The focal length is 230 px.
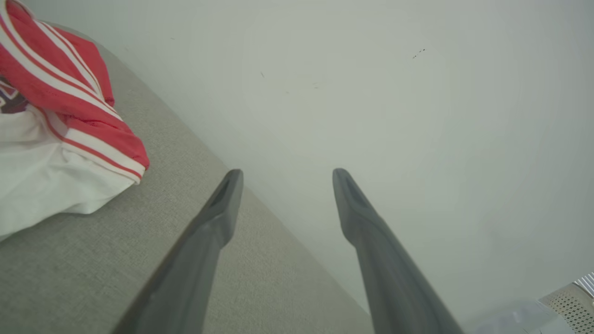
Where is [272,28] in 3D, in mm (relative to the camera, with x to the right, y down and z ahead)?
(-57, -322, 548)

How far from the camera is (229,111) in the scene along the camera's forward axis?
615 millimetres

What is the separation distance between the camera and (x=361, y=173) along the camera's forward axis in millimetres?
687

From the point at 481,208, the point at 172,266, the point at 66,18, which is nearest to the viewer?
the point at 172,266

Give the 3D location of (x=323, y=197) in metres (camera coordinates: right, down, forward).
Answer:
(0.087, 0.118, 0.714)

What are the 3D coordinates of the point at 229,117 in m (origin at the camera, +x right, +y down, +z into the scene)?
(-0.181, -0.118, 0.620)

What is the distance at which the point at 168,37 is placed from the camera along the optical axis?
55.0cm

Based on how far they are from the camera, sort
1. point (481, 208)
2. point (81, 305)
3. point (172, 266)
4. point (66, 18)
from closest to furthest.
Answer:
point (172, 266)
point (81, 305)
point (66, 18)
point (481, 208)

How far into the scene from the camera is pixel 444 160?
2.236ft

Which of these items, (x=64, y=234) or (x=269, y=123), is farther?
(x=269, y=123)

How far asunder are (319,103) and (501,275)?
3.262ft

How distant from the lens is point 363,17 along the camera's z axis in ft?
1.789

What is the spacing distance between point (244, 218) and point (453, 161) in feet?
2.130

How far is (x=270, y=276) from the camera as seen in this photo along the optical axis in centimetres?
34.3

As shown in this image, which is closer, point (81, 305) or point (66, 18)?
point (81, 305)

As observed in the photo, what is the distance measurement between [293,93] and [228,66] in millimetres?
177

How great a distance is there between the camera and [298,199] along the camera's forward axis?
2.342 ft

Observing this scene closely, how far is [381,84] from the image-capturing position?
0.600m

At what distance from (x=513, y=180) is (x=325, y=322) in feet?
2.511

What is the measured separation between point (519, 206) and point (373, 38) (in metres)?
0.760

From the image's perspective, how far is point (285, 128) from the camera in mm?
634

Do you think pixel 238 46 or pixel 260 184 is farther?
pixel 260 184
